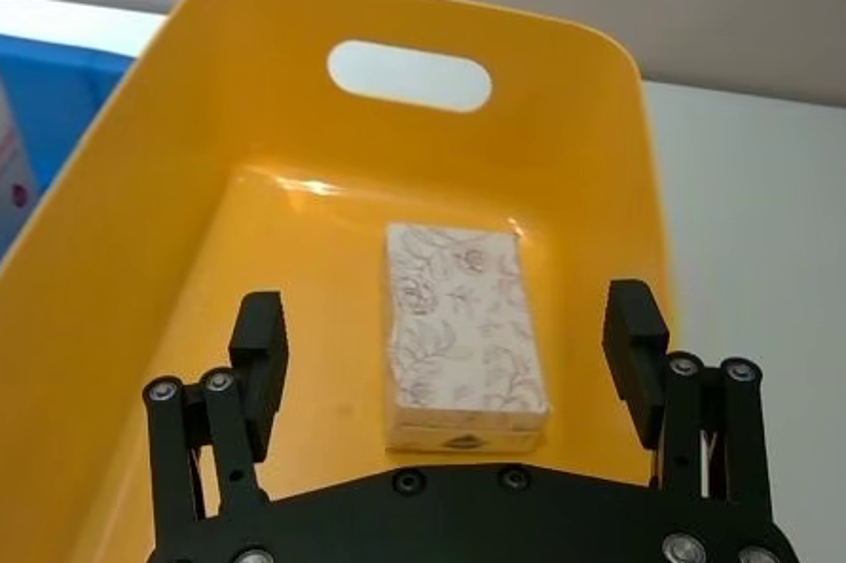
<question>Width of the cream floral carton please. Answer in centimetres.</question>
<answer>6.4 centimeters</answer>
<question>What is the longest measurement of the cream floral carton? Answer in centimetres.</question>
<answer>It measures roughly 10.5 centimeters.</answer>
